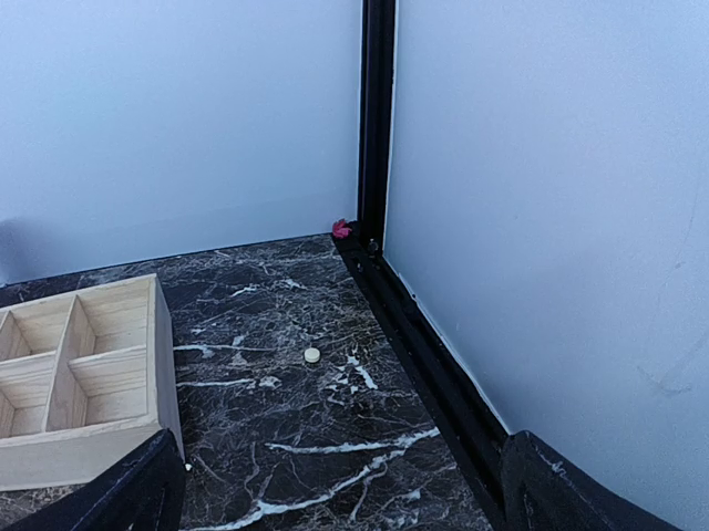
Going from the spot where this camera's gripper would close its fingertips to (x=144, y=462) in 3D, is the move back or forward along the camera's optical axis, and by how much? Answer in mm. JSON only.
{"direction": "back", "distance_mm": 19}

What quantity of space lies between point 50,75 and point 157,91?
136mm

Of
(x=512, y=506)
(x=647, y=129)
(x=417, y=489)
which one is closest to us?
(x=512, y=506)

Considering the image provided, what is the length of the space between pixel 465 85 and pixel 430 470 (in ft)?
0.951

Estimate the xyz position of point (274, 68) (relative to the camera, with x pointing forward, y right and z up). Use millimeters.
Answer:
(383, -78, 223)

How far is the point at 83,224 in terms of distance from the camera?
39.9cm

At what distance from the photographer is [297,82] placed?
0.399 m

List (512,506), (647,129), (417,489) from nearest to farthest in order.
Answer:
(512,506) → (647,129) → (417,489)

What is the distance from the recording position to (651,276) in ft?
0.502

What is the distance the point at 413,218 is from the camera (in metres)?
0.411

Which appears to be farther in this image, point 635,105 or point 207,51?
point 207,51

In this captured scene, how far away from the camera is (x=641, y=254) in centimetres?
15.8

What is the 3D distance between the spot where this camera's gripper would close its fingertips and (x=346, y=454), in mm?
150

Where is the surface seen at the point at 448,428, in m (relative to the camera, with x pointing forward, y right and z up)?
(0.241, 0.073, -0.113)

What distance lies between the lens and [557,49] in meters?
0.180

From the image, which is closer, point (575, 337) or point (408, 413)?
point (575, 337)

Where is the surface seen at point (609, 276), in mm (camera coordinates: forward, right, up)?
(182, 153, -6)

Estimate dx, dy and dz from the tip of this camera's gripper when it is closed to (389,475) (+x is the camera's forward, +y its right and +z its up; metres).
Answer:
(0.119, 0.028, -0.079)

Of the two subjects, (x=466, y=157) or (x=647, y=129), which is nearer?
(x=647, y=129)

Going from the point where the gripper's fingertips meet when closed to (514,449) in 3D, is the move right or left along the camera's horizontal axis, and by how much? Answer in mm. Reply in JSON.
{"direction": "right", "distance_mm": 47}

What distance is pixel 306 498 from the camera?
19.8cm

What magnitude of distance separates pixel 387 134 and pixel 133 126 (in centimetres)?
29.6

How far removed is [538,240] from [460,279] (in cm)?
11.3

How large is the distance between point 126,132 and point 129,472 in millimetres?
409

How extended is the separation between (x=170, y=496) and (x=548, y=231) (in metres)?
0.248

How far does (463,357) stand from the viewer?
1.152ft

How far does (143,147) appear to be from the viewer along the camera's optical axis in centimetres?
38.1
